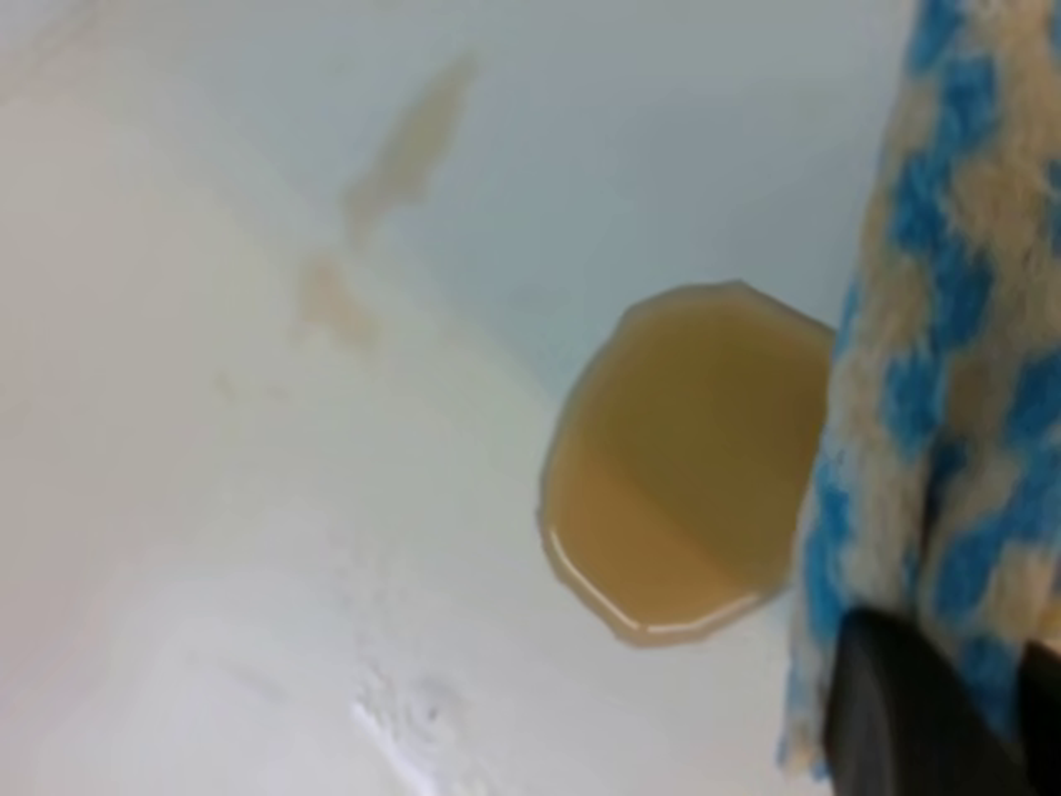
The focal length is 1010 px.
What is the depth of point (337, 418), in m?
0.199
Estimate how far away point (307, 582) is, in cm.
20.7
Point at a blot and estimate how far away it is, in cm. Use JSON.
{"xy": [675, 476], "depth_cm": 17.4}
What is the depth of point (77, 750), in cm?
23.7
